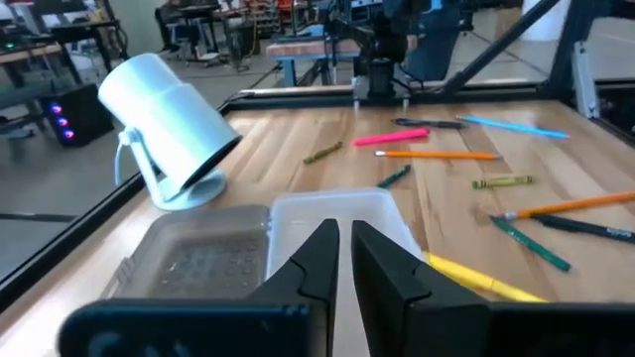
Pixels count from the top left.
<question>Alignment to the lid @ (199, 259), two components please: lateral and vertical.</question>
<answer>Translate 13.9 centimetres left and 14.1 centimetres down.</answer>
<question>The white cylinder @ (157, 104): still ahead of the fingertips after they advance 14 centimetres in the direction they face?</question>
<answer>yep</answer>
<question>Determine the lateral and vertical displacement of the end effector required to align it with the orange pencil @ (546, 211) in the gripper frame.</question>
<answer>Move the gripper 24.5 centimetres right and 10.0 centimetres down.</answer>
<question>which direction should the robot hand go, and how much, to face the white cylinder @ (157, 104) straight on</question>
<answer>That's 20.0 centimetres left and 1.2 centimetres up.</answer>
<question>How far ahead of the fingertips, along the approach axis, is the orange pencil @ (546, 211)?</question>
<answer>23.0 centimetres.</answer>
